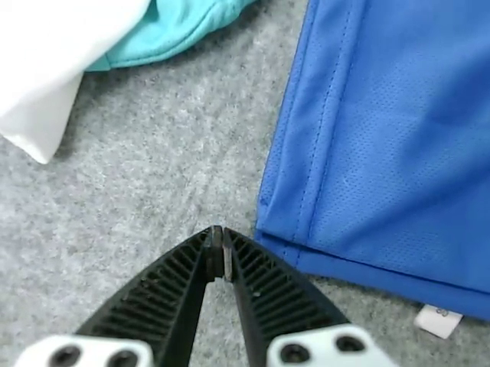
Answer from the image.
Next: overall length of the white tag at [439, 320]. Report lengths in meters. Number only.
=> 0.015
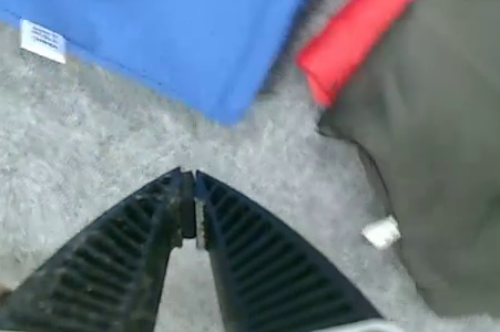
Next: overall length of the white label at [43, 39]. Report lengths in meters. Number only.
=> 0.019
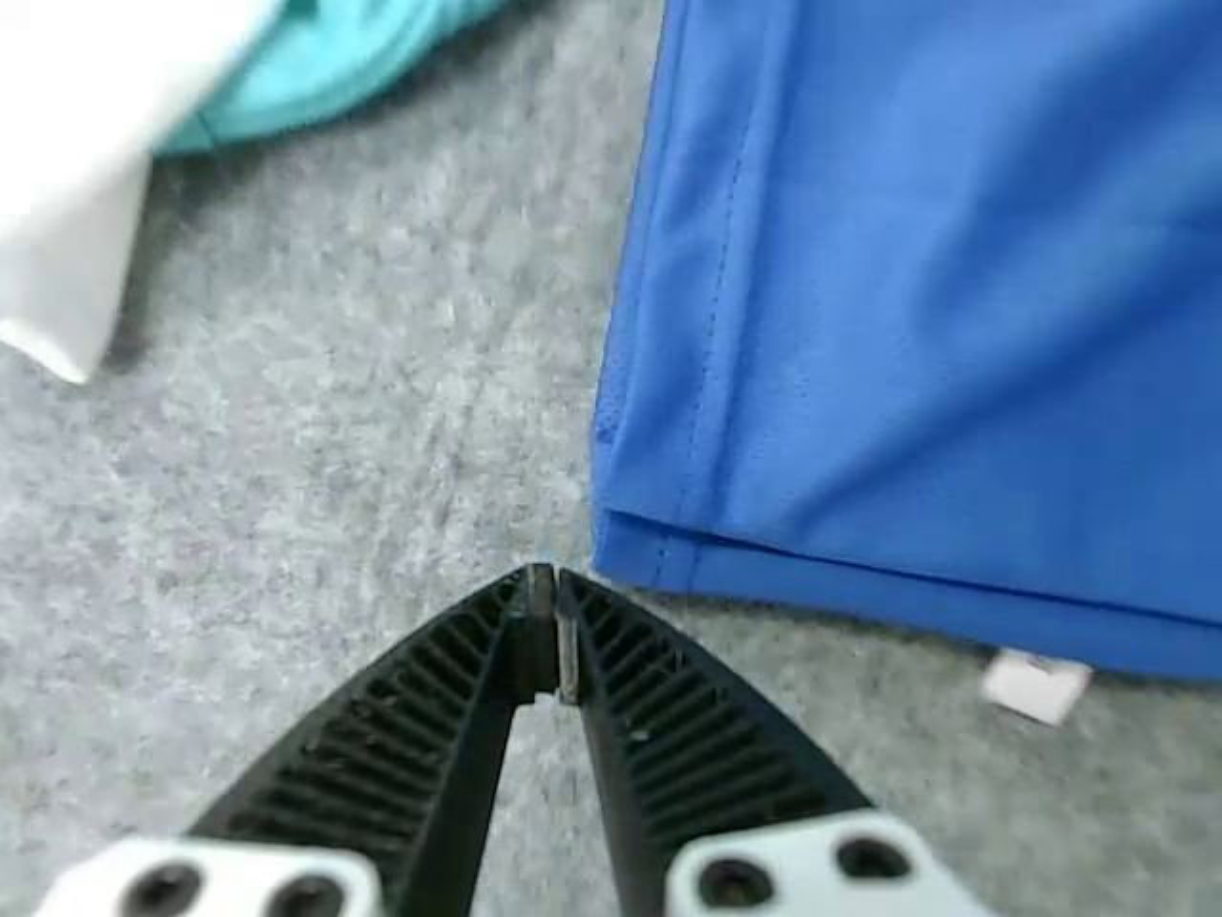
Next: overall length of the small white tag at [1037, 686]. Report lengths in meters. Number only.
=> 0.016
